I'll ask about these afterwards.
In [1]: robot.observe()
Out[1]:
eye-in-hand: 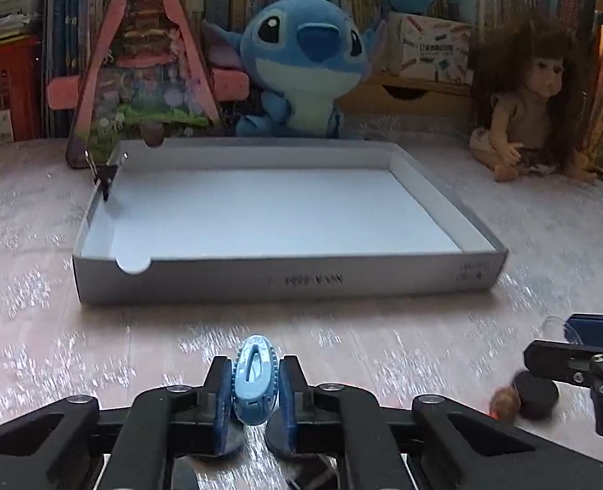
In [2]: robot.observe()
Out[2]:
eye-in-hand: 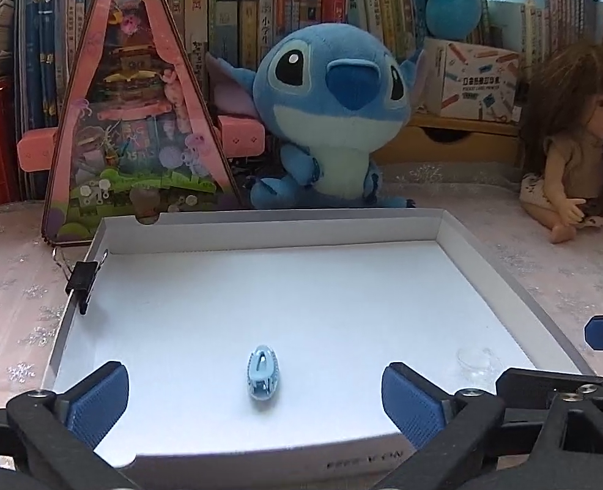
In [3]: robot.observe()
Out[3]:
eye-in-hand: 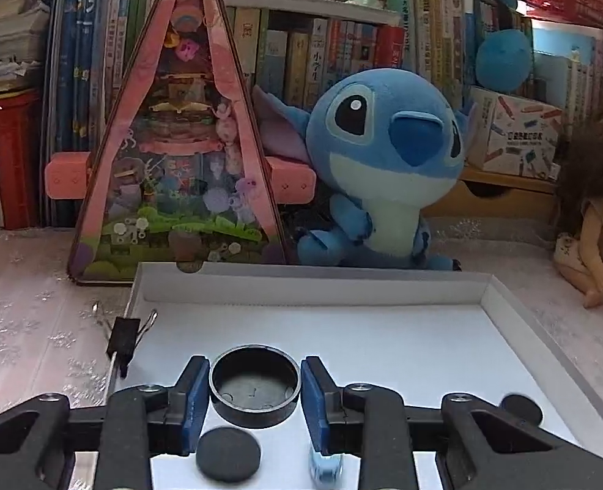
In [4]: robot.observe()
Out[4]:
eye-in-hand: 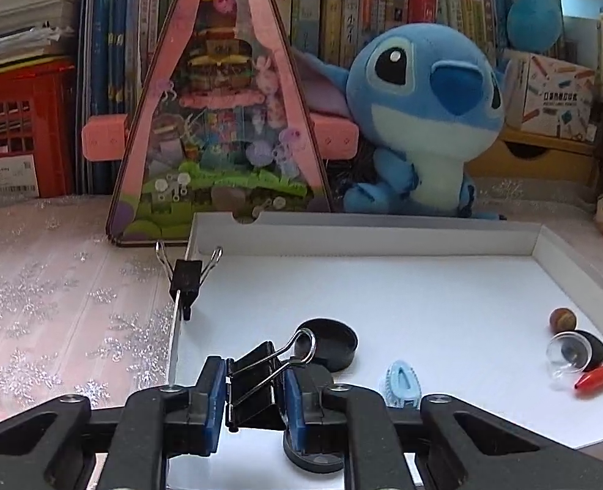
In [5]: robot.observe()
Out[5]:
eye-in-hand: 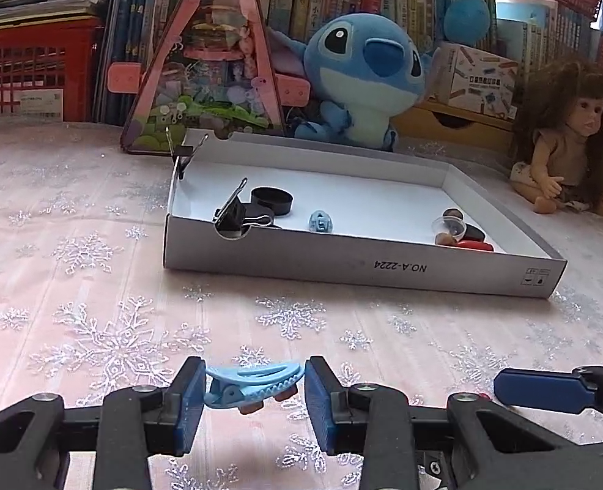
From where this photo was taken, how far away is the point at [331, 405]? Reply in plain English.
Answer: 0.102 meters from the camera.
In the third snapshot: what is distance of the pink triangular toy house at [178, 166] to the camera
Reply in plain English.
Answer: Around 0.338 meters.
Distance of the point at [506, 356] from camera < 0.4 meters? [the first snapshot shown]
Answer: Yes.
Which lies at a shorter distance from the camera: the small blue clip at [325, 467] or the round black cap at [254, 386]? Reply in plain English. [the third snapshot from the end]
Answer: The round black cap is the nearer one.
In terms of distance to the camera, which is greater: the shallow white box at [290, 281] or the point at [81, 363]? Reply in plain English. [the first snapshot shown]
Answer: That's the shallow white box at [290, 281].
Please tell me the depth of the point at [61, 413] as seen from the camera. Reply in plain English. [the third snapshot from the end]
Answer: 0.082 meters or so.
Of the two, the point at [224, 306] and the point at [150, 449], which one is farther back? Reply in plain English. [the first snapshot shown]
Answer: The point at [224, 306] is deeper.
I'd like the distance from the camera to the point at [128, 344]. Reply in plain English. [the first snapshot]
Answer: The depth is 0.241 meters.
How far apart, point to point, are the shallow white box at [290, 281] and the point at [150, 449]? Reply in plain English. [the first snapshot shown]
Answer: About 0.213 meters.
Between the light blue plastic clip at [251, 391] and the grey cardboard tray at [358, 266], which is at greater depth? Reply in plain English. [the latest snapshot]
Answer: It's the grey cardboard tray.
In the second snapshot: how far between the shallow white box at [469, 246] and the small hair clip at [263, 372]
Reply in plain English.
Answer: Around 0.217 meters, point to point.
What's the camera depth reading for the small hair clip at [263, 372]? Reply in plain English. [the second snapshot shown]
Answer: 0.238 meters, roughly.
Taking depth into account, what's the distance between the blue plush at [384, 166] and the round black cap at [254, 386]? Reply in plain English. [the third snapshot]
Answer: Looks like 0.245 meters.
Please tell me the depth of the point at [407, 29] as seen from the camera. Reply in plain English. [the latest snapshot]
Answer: Depth: 0.630 meters.
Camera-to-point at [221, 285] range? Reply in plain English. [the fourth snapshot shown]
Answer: It's roughly 0.295 meters from the lens.
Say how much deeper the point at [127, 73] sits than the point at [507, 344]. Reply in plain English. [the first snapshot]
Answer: Around 0.152 meters, I think.
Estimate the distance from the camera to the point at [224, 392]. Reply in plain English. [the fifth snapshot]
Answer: Its depth is about 0.141 meters.
